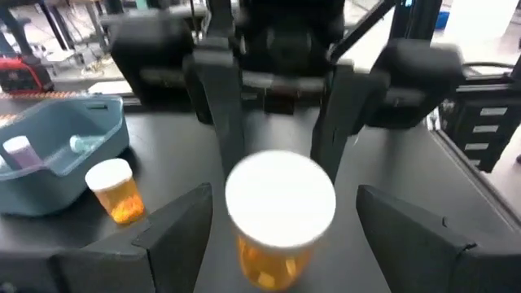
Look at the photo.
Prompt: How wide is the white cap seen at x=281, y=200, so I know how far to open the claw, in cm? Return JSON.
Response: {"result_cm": 4.3}

